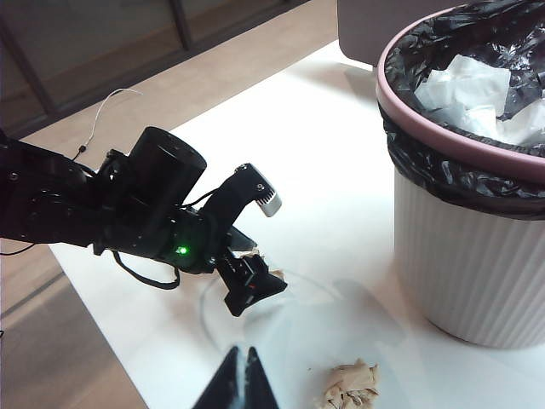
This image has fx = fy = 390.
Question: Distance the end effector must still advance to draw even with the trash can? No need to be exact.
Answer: 14 centimeters

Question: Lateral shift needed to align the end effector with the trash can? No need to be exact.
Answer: 12 centimeters right

